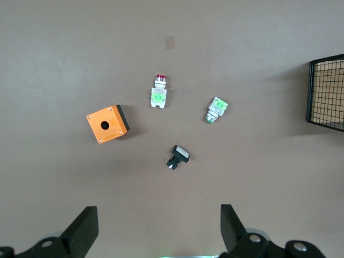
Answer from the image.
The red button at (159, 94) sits 20.8 inches from the camera.
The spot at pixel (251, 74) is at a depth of 21.1 inches.
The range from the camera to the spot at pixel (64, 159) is 23.8 inches.
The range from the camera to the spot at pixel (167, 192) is 24.2 inches.
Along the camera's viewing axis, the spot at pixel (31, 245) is 26.4 inches out.
